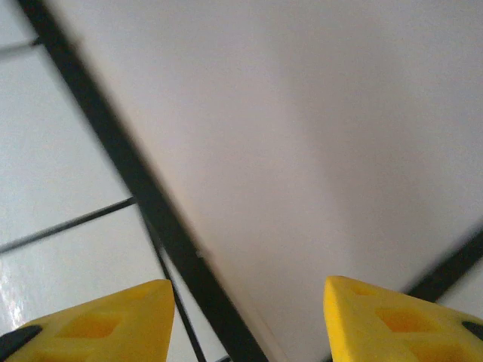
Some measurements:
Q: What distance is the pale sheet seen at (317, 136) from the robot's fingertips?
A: 0.125m
